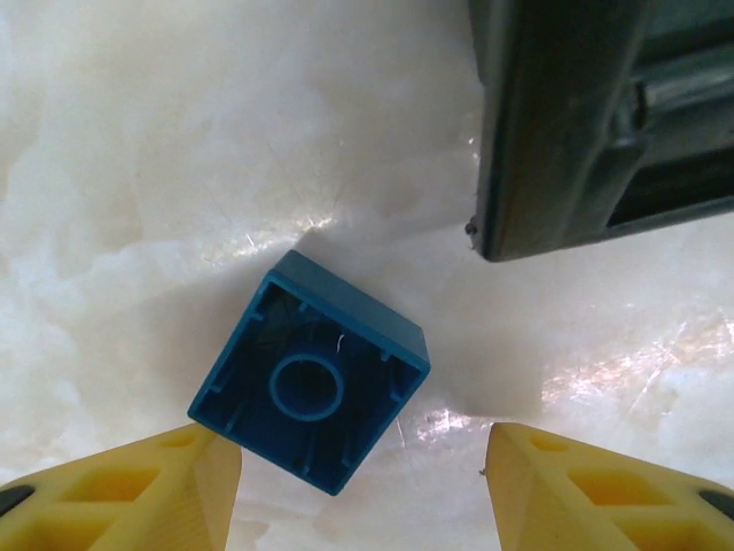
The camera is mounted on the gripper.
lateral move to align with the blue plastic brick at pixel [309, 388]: 1.1 cm left
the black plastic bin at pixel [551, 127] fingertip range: 7.4 cm
